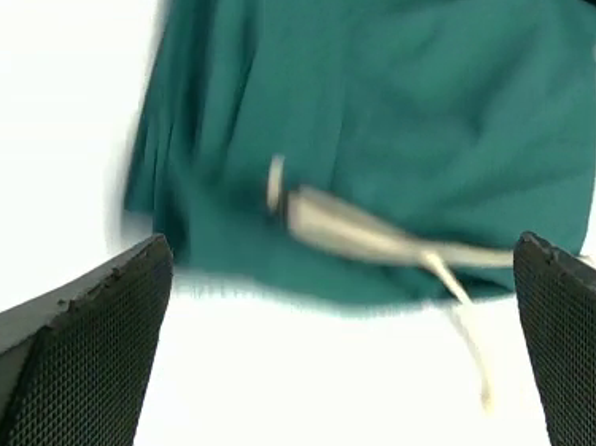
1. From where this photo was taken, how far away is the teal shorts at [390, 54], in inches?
12.5 inches
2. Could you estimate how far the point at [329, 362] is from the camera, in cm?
31.6 centimetres
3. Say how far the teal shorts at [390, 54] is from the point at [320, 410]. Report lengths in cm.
18.4 centimetres
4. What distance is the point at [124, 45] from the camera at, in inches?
10.8 inches
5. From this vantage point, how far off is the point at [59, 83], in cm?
26.1 centimetres
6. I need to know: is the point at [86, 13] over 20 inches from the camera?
nope
